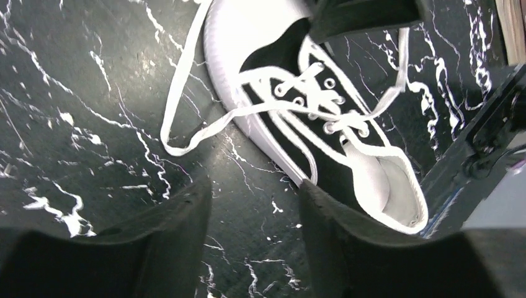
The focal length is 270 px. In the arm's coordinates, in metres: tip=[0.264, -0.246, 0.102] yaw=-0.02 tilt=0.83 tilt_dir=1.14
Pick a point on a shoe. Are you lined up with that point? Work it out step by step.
Shoe: at (294, 105)
Going straight down, the gripper lands at: (213, 159)
Error right in the picture ≈ 0.046 m
Error up in the picture ≈ 0.045 m
Picture right, in the arm's axes = (cos(yaw), sin(yaw)) = (cos(-0.02), sin(-0.02)) = (1.000, -0.020)
Picture up, in the arm's axes = (-sin(yaw), cos(yaw)) = (0.020, 1.000)
Move = error right × picture right + error up × picture up = 0.046 × (1.000, -0.020) + 0.045 × (0.020, 1.000) = (0.047, 0.044) m
Goal = tip + move = (0.264, -0.246) + (0.047, 0.044) = (0.311, -0.202) m
Distance to move = √(0.047² + 0.044²) = 0.064 m
Lined up (within 0.02 m)? 0.064 ≥ 0.02, so no
